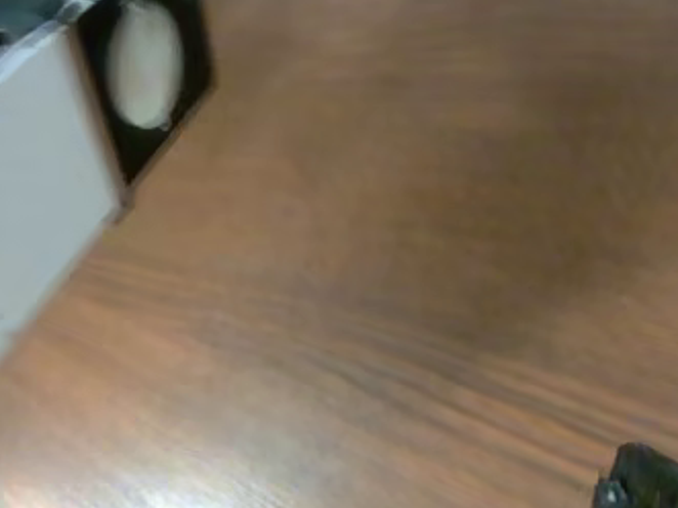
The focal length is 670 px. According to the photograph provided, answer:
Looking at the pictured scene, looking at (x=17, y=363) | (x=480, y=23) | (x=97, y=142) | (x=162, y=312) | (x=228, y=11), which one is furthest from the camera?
(x=17, y=363)

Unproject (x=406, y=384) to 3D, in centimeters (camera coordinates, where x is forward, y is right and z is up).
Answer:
(31.0, 3.0, -5.9)

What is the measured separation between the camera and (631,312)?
25.6 cm

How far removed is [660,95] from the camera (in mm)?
269

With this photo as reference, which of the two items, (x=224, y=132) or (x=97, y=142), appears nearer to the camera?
(x=97, y=142)

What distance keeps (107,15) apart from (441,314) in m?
0.189

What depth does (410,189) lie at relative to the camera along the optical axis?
1.100 feet

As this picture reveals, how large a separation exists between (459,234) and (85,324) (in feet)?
1.042

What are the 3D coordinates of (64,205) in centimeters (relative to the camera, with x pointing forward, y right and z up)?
(20.2, -8.6, 1.5)

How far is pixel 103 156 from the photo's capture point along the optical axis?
21.5 centimetres

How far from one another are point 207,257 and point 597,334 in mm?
245

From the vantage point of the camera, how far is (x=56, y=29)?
0.184 metres

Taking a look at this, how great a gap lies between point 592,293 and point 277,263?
17.7 cm

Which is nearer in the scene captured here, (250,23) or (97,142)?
(97,142)

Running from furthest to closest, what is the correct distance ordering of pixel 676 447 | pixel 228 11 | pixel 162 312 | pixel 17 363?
1. pixel 17 363
2. pixel 228 11
3. pixel 162 312
4. pixel 676 447

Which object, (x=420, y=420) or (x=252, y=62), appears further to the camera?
(x=252, y=62)

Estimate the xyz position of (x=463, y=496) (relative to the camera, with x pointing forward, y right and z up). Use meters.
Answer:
(0.280, 0.051, -0.099)

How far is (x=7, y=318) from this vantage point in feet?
0.620

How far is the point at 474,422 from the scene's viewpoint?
0.285 meters

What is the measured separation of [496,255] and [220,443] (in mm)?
190

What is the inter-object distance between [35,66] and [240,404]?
0.240 meters

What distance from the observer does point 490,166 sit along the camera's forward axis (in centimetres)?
31.0

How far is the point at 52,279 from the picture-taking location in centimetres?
20.4
